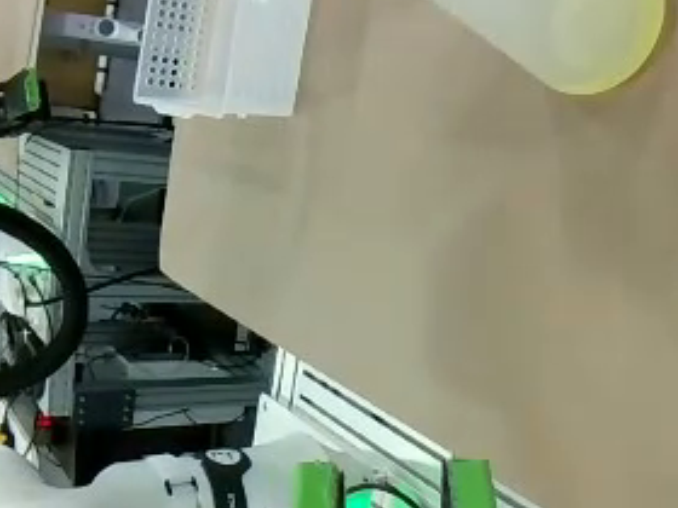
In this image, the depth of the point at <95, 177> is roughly 1.83 metres.
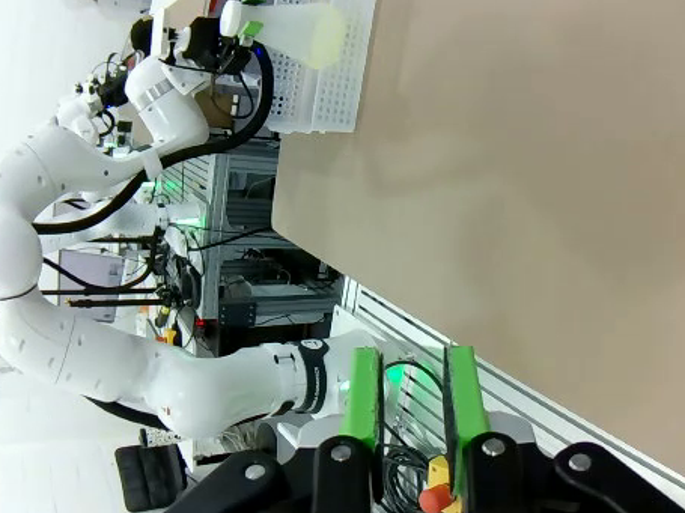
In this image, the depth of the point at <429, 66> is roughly 0.62 metres.
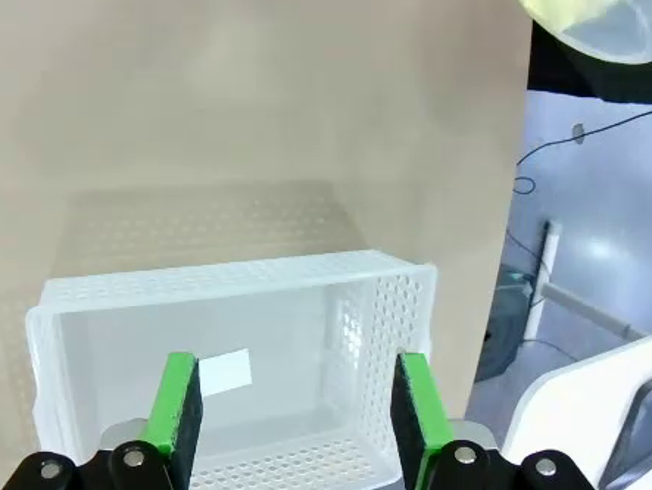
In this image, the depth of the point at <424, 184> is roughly 0.46 metres.
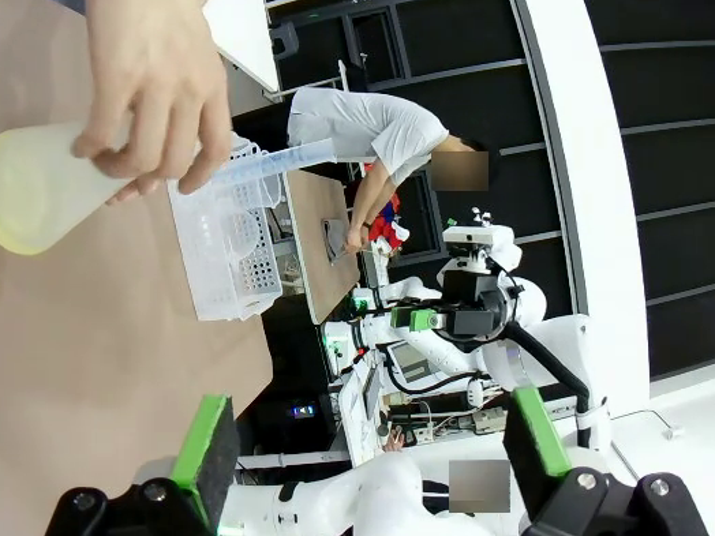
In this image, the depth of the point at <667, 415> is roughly 3.87 metres.
